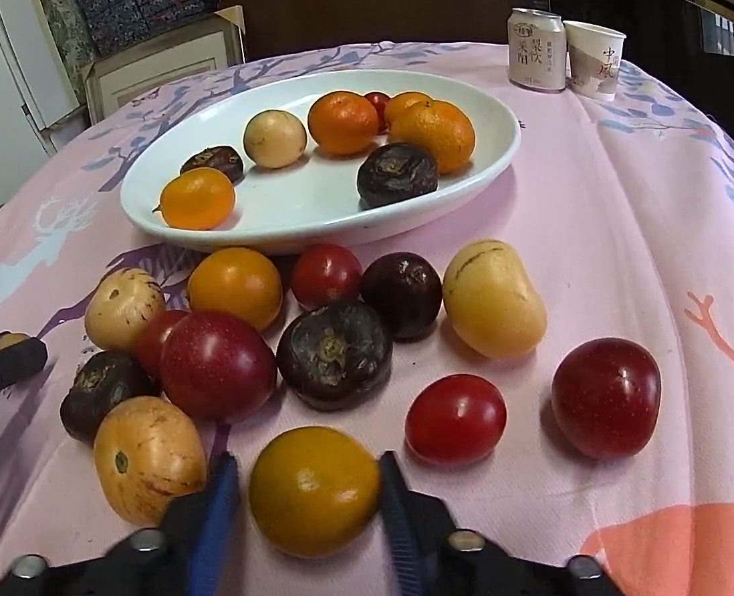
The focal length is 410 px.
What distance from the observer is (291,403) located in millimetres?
146

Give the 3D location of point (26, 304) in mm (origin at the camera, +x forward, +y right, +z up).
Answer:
(215, -234, 5)

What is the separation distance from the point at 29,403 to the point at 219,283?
12.9 cm

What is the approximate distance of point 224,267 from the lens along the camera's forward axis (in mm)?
154

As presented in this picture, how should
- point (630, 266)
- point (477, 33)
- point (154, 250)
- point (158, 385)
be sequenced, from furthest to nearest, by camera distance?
1. point (477, 33)
2. point (154, 250)
3. point (630, 266)
4. point (158, 385)

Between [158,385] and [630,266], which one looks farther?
[630,266]

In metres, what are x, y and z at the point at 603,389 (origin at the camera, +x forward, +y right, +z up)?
(0.106, 0.071, -0.024)

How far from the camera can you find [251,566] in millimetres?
103

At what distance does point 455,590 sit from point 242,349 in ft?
0.309

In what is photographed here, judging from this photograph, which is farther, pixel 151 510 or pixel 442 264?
pixel 442 264

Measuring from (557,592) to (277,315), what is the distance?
140 millimetres

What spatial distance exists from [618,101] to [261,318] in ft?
1.497

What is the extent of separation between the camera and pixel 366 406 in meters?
0.142

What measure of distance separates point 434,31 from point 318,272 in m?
1.115

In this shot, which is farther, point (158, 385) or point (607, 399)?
point (158, 385)

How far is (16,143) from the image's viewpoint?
93.1 cm

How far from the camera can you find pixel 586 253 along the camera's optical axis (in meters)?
0.189

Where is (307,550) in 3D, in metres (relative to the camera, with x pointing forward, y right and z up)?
(0.092, -0.014, -0.065)

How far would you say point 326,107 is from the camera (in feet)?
0.795

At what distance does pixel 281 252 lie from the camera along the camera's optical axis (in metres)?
0.173

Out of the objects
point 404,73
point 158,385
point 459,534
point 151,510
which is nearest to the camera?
point 459,534

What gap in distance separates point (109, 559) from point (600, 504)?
13.6 cm

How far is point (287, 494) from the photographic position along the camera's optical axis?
9.3cm
